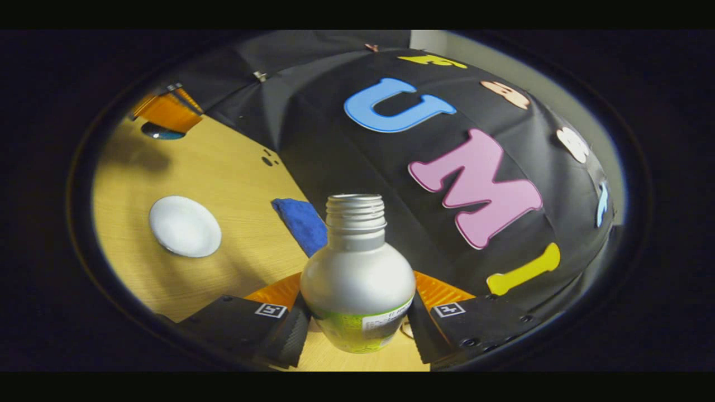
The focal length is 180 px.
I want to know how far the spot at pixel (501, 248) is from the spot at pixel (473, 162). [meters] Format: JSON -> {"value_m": 0.317}
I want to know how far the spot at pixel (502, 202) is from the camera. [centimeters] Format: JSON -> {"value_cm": 42.4}
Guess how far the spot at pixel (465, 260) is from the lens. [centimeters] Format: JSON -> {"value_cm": 46.9}
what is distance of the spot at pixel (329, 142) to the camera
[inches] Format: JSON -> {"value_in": 25.4}
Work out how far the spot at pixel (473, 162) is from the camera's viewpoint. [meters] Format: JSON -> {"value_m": 0.462}
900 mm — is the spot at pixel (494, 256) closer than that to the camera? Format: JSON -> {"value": true}
